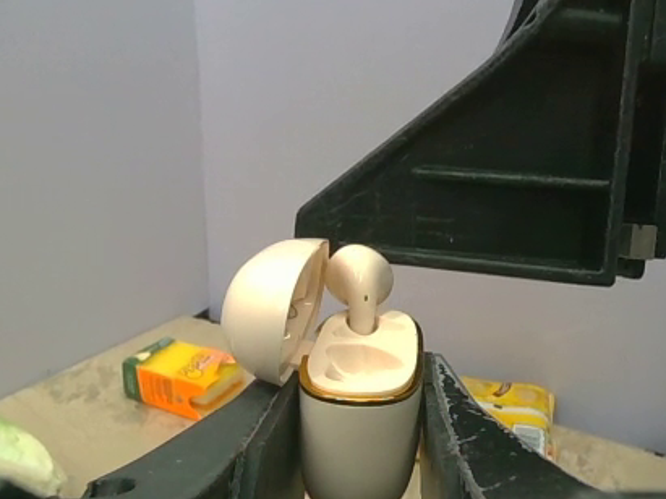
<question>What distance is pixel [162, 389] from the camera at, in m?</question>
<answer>approximately 0.701 m</answer>
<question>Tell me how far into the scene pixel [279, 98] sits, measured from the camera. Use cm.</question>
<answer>approximately 83.3 cm</answer>
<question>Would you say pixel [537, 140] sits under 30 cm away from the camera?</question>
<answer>yes</answer>
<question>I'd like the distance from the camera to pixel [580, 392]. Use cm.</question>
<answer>approximately 71.0 cm</answer>
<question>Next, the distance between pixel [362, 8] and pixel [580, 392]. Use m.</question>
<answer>approximately 0.515 m</answer>
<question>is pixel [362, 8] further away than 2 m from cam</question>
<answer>no</answer>
